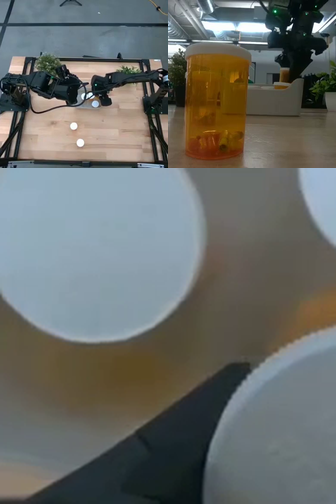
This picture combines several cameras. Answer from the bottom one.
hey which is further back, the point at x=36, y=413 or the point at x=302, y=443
The point at x=36, y=413.
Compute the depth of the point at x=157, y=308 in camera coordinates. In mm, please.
115 mm.
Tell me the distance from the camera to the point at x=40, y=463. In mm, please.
123 mm.
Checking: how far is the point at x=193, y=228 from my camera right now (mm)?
112 mm.
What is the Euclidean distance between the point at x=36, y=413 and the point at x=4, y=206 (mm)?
45 mm.
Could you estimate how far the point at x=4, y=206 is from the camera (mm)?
118 mm.
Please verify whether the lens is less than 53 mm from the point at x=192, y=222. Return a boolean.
False
